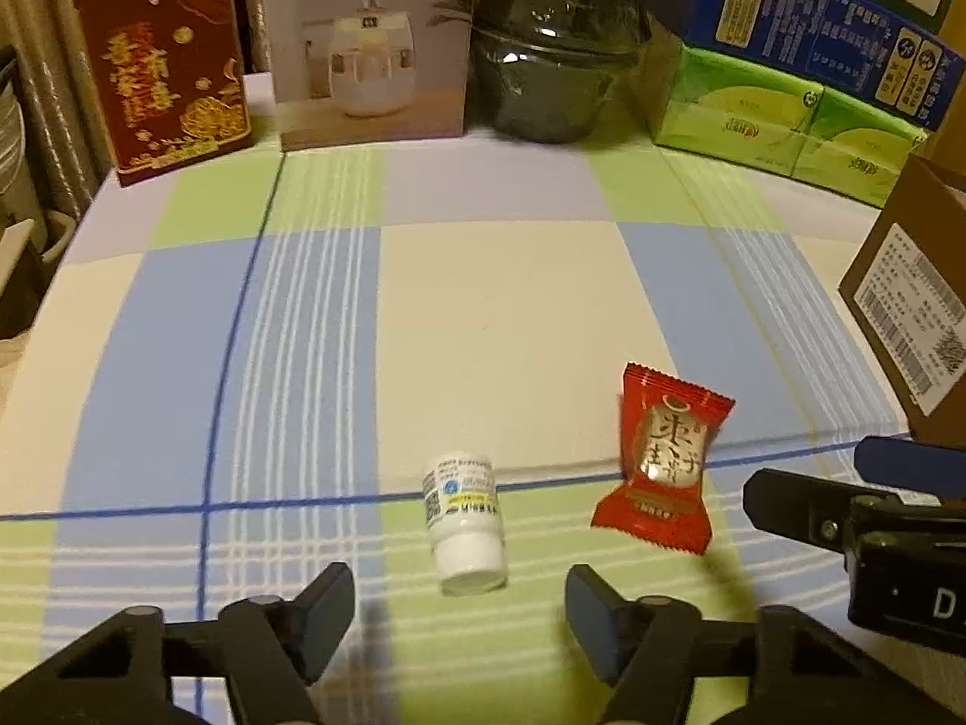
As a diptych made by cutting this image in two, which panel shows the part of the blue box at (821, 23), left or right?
right
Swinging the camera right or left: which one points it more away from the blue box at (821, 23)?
left
